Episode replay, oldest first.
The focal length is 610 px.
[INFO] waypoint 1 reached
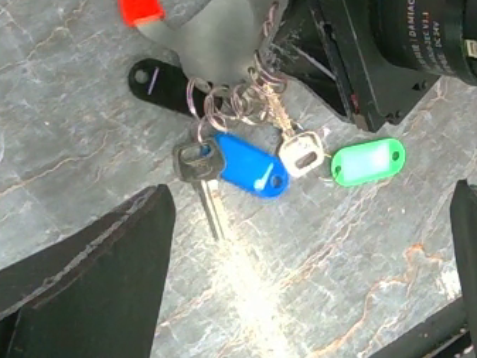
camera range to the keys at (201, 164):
12.4 in
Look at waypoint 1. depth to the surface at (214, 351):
12.4 in
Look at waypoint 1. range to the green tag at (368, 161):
13.4 in
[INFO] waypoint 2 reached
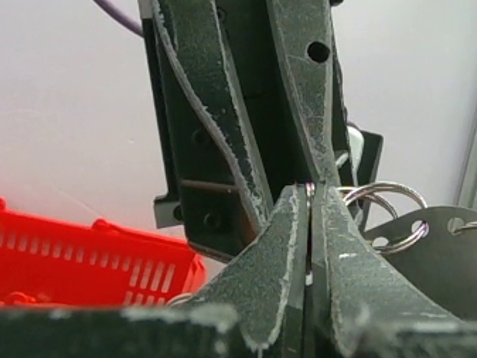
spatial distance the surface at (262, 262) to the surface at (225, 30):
5.5 in
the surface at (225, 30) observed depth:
8.7 in
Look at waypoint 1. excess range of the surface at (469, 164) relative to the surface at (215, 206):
2.0 in
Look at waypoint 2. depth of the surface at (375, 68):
33.7 in
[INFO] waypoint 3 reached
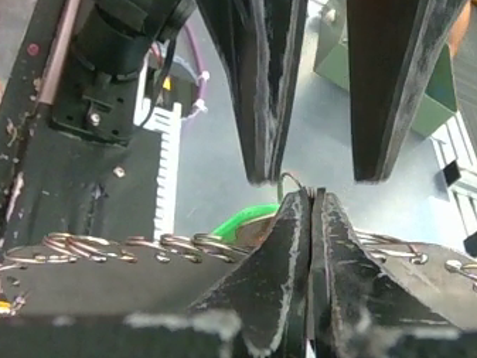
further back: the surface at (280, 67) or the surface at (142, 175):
The surface at (142, 175)
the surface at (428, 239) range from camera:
27.7 in
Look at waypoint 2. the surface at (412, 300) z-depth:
3.2 in
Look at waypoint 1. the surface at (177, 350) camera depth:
12.2 in
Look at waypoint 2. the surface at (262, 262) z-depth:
3.9 in
